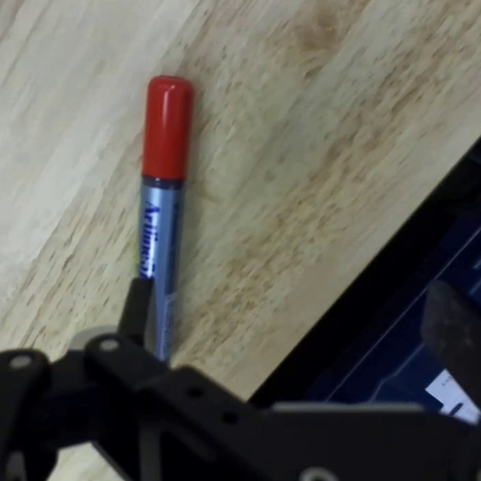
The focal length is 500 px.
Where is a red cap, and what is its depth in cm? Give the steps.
Position in the image: (165, 139)
Edges: (163, 178), (171, 76)
Apparent span = √((171 − 163)² + (178 − 76)²) = 102 px
Actual span ≈ 3.7 cm
Depth = focal length × actual span / apparent span = 500 × 3.7 / 102 = 18.1 cm
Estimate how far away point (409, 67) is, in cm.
19.4
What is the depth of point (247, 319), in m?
0.232
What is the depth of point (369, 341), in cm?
54.9
